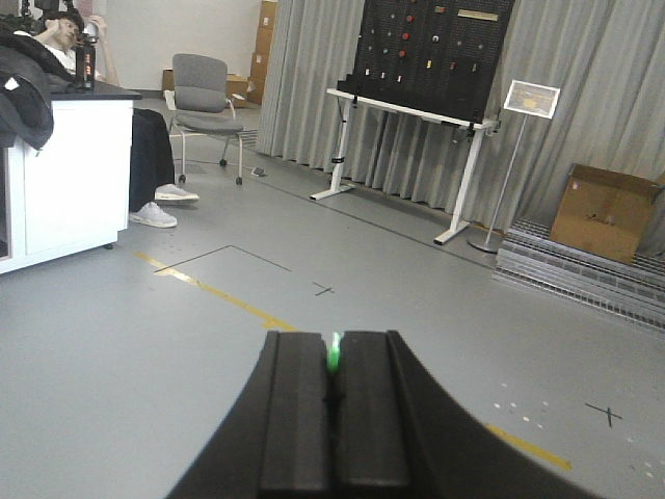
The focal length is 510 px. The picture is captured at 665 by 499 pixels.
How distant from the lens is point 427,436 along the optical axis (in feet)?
0.258

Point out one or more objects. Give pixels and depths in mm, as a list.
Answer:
- bright green spoon [334,355]: 113 mm

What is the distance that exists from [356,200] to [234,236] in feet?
4.663

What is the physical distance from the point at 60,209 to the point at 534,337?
225.3 cm

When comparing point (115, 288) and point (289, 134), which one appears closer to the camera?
point (115, 288)

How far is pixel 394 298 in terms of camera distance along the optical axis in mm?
2604

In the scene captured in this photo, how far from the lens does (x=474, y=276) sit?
308.6 cm

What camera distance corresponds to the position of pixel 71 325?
1.914 metres

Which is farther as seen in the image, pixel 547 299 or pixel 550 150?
pixel 550 150

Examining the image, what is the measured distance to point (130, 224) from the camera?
288.7 centimetres

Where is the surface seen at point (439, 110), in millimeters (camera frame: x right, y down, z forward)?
(696, -799, 3374)

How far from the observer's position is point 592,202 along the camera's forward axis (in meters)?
3.157

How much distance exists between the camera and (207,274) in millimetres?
2471

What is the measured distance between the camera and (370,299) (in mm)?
2542

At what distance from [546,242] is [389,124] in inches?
63.38

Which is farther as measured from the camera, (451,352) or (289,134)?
(289,134)

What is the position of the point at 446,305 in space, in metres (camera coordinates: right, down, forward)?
(0.585, 0.375, 2.652)

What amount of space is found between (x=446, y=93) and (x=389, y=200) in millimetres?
1201
